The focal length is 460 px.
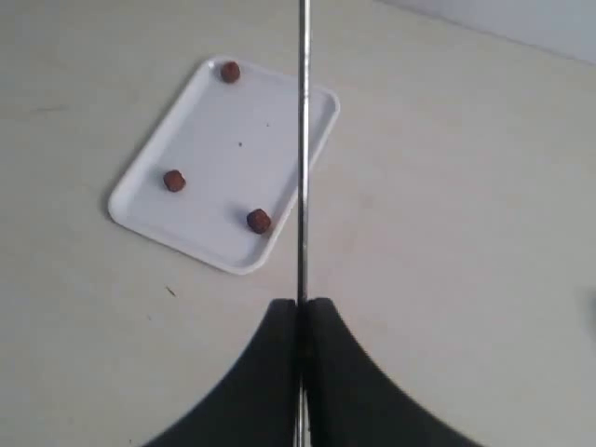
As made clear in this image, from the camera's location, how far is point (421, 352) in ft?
1.453

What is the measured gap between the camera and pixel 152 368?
1.466ft

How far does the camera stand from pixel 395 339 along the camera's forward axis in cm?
44.9

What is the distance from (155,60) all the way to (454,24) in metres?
0.412

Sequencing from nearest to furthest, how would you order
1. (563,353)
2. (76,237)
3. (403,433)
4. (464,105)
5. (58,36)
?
1. (403,433)
2. (563,353)
3. (76,237)
4. (464,105)
5. (58,36)

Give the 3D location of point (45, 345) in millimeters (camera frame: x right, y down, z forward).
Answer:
(-251, 139, 462)

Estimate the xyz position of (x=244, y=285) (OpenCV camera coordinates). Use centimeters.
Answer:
(-5.5, 8.4, 48.0)

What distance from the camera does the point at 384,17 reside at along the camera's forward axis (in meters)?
0.651

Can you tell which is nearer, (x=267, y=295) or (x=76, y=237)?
(x=267, y=295)

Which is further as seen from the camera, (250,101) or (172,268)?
(250,101)

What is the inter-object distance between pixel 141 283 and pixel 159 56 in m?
0.323

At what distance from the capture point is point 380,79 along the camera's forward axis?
600 millimetres

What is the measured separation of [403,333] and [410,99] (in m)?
0.295

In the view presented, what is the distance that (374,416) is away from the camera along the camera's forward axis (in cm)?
6.8

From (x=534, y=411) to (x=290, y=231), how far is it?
0.285 meters

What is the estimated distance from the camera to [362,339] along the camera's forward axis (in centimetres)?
45.1

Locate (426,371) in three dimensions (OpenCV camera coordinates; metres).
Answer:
(0.123, 0.156, 0.435)

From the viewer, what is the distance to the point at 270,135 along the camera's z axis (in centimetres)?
56.4

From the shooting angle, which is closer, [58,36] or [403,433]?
[403,433]

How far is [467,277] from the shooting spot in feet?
1.556

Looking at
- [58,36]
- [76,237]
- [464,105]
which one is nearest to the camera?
[76,237]

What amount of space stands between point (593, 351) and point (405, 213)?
217 millimetres

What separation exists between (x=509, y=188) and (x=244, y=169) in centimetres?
30.3
